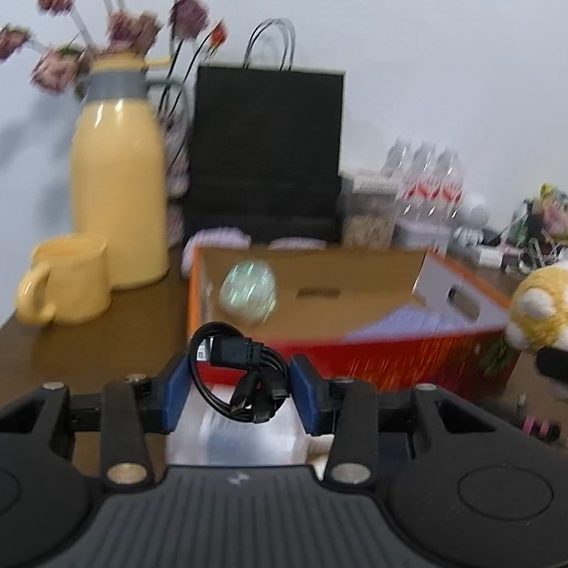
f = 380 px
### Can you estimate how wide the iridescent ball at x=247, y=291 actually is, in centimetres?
6 centimetres.

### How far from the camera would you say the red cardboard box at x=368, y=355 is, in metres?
0.27 metres.

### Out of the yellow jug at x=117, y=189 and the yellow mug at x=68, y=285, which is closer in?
The yellow mug.

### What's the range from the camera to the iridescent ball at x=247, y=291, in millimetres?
399 millimetres.

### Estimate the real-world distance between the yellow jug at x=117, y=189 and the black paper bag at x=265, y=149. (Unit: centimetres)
27 centimetres.

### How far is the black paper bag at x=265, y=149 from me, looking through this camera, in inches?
24 inches.

